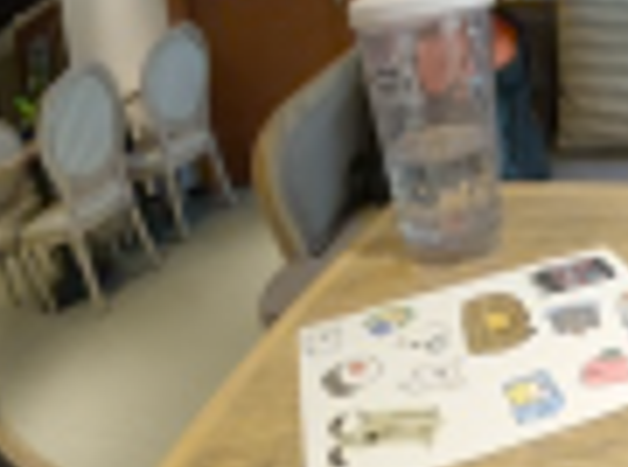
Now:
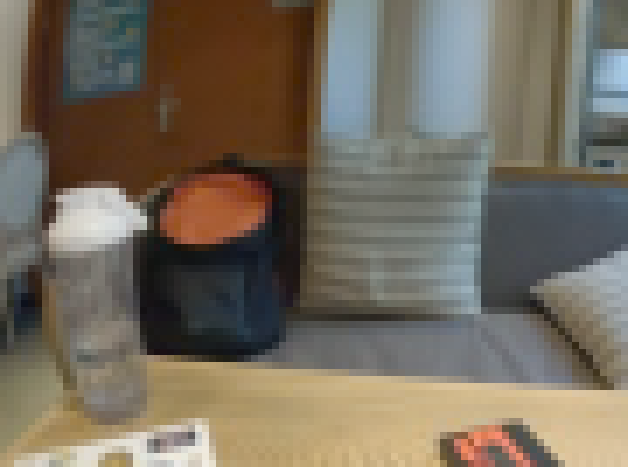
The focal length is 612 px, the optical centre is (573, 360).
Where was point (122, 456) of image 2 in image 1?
[501, 302]
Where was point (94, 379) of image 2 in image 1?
[432, 203]
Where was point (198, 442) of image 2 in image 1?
[618, 274]
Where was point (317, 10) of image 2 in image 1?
out of view
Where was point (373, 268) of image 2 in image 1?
out of view
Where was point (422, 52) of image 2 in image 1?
out of view
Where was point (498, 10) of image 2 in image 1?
out of view
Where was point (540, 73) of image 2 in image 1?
out of view
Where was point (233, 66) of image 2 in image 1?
out of view
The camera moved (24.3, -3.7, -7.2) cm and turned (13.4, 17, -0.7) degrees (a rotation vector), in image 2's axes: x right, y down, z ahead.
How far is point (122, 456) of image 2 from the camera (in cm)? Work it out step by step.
In image 1: (501, 302)
Lens distortion: too large to triangulate
Depth ≈ 42.5 cm
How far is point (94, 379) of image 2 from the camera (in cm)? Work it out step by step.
In image 1: (432, 203)
Lens distortion: too large to triangulate
Depth ≈ 44.4 cm
